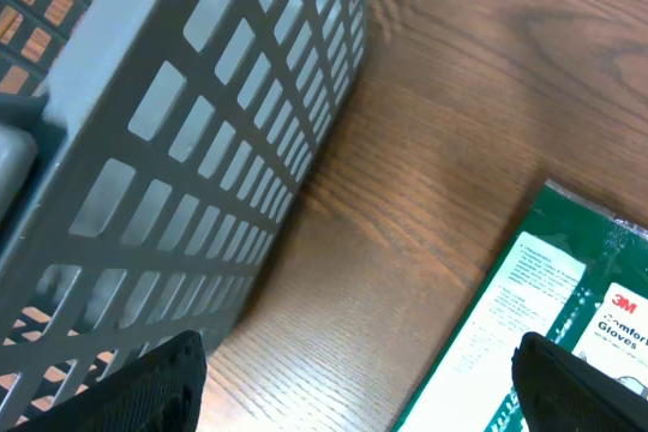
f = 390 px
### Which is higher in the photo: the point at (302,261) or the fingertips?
the point at (302,261)

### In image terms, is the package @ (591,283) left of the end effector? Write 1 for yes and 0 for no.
0

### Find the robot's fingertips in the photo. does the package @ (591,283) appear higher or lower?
higher

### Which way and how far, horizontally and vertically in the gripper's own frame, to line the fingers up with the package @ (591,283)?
17.0 cm to the right / 9.4 cm down

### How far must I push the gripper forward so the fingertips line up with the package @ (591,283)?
~15.9 cm

